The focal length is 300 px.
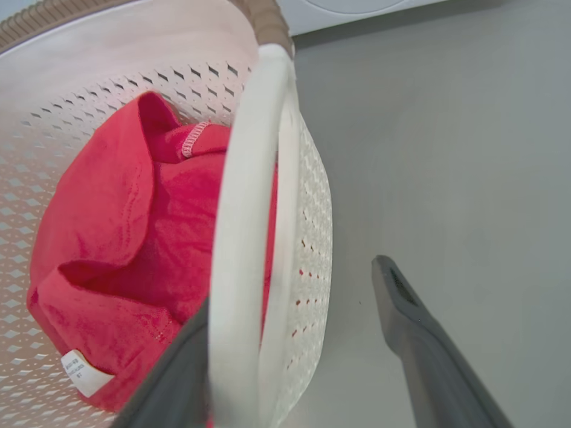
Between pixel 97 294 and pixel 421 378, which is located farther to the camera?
pixel 97 294

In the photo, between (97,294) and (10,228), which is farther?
(10,228)

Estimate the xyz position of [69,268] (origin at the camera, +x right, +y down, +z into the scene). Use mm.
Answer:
(-114, 29, 159)

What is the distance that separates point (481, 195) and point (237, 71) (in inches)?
6.82

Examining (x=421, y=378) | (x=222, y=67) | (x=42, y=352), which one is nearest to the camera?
(x=421, y=378)

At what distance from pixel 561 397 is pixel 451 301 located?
0.081m

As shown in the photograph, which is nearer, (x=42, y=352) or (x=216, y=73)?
(x=216, y=73)

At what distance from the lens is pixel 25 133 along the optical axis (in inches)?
8.02

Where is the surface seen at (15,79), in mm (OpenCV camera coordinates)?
(-156, -78, 171)

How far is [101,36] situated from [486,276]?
0.254 metres

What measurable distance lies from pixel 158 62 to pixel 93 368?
170 millimetres

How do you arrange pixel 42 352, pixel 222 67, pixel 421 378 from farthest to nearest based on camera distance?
pixel 42 352 → pixel 222 67 → pixel 421 378

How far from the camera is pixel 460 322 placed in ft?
0.598

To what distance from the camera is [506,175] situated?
18.5cm

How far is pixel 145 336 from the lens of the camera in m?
0.166

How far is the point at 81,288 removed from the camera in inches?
6.17

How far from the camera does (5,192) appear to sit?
22.1 cm

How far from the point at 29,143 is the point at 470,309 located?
32.1 cm

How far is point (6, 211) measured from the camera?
0.735ft

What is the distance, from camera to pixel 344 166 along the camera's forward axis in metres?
0.225

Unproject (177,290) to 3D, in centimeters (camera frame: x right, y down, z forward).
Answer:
(-6.3, 4.5, 17.5)

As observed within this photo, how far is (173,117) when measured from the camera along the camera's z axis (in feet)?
0.594
